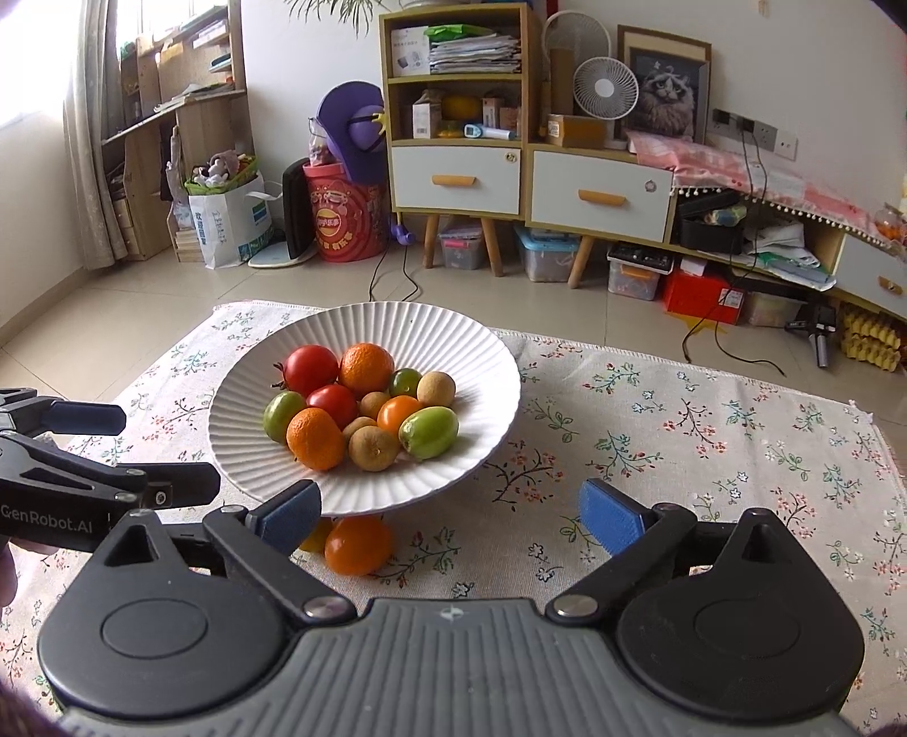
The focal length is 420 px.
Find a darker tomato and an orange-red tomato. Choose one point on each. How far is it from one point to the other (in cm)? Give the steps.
Darker tomato: at (332, 397), depth ≈ 25.9 cm
Orange-red tomato: at (360, 543), depth ≈ 19.5 cm
Difference in the image plane ≈ 7.7 cm
Depth difference = 25.9 - 19.5 = 6.4 cm
Distance = √(difference in the image plane² + depth difference²) = √(7.7² + 6.4²) = 10.0 cm
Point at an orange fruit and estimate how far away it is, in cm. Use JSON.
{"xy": [316, 441], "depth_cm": 21.9}
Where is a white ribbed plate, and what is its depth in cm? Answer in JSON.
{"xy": [423, 339], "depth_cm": 32.1}
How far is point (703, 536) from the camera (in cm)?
7.8
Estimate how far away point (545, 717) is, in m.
0.035
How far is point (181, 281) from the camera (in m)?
1.353
